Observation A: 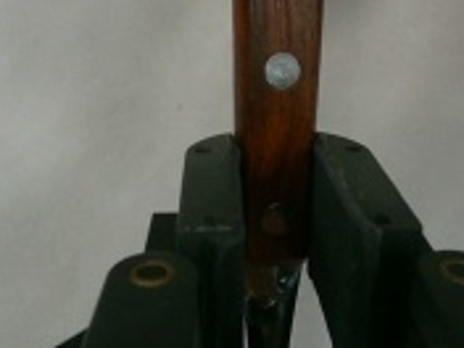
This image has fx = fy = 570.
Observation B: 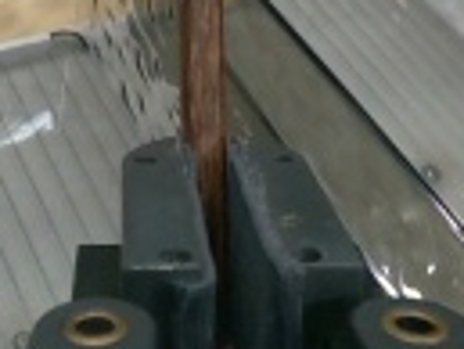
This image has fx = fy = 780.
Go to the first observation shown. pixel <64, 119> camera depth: 14.9 cm
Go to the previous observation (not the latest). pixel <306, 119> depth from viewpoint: 8.6 cm
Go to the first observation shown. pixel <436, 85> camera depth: 15.5 cm
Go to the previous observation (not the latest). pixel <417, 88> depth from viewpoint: 15.5 cm
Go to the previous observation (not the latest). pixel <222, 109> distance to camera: 15.1 cm
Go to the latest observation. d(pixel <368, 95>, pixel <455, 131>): 4.0 cm
